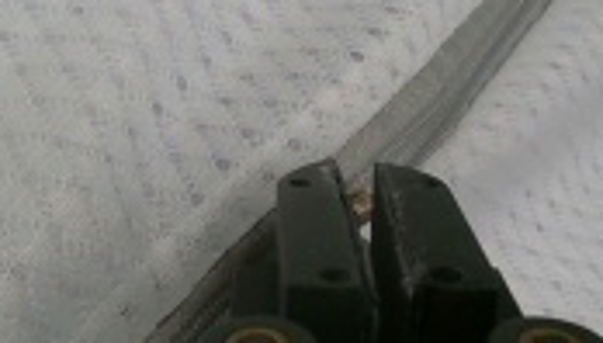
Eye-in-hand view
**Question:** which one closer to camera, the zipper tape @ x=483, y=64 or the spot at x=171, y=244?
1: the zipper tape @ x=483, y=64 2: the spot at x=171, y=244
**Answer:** 2: the spot at x=171, y=244

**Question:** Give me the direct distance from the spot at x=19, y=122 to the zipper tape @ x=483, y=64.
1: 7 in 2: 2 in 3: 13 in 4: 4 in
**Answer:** 4: 4 in

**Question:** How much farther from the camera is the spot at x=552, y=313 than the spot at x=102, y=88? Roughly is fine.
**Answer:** 1 in.

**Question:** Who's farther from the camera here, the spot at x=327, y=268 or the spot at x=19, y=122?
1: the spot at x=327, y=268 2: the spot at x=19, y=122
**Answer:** 2: the spot at x=19, y=122

